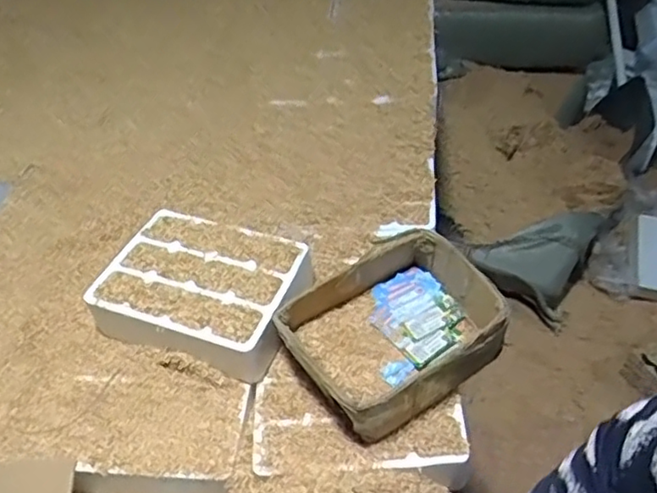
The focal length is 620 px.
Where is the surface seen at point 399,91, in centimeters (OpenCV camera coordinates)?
(13.9, -30.5, 122.1)

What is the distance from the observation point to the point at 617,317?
70.66 inches

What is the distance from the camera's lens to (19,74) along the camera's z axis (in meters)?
1.439

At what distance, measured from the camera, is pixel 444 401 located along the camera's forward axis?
2.366 ft

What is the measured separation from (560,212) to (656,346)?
1.386ft

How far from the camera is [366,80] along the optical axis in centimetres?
128.3

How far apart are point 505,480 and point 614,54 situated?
1801 millimetres

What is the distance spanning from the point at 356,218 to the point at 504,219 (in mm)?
928

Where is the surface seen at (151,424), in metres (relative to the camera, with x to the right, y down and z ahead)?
(-0.210, 0.211, 0.734)

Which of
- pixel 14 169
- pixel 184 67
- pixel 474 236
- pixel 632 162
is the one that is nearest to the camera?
pixel 14 169

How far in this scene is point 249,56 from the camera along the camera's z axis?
1.461 meters

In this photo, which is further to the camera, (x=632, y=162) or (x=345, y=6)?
(x=632, y=162)

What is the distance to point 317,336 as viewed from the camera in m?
0.772

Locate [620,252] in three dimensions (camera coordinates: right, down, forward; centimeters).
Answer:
(85.0, 1.9, 181.1)

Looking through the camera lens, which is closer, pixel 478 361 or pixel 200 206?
pixel 478 361

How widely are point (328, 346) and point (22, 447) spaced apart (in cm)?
37.6

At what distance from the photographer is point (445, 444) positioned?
0.691 m

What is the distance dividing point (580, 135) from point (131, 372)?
1920 millimetres

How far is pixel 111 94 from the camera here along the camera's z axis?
132.1 cm

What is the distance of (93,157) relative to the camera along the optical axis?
1.147 m

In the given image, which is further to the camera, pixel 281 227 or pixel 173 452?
pixel 281 227

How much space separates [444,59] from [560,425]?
1.287 m

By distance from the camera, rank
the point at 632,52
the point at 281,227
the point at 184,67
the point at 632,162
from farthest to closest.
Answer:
1. the point at 632,52
2. the point at 632,162
3. the point at 184,67
4. the point at 281,227
